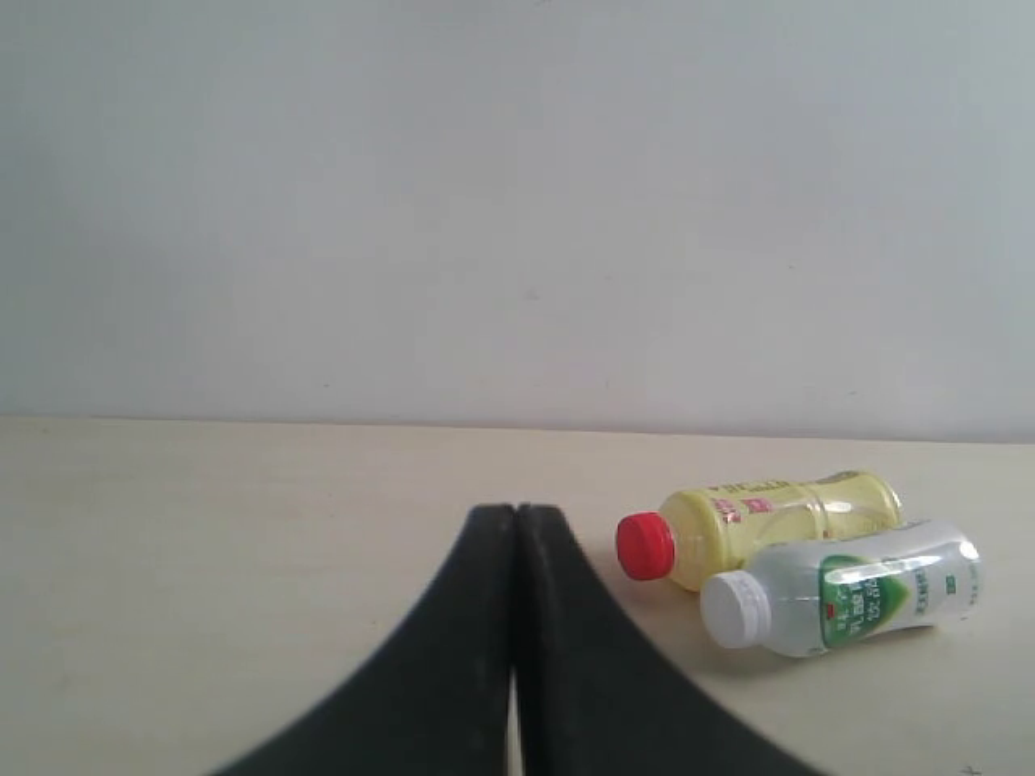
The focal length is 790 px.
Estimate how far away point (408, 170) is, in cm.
64.0
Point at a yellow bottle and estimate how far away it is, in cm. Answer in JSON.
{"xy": [702, 534], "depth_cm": 48.9}
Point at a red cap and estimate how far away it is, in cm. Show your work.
Position in the image: (644, 545)
Edge pixels: (646, 513), (646, 579)
Span in the image = 579 - 513 = 66 px
Physical span: about 4.0 cm
Depth = focal length * physical span / span in the image = 790 * 4.0 / 66 = 47.9 cm
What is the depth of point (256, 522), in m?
0.54
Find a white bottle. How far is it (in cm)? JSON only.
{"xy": [806, 598], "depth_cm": 43.6}
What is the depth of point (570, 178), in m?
0.66
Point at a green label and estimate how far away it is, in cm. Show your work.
Position in the image: (861, 597)
Edge pixels: (863, 560), (866, 636)
Span in the image = sqrt((866 - 863)^2 + (636 - 560)^2) = 76 px
Physical span: about 4.2 cm
Depth = focal length * physical span / span in the image = 790 * 4.2 / 76 = 43.7 cm
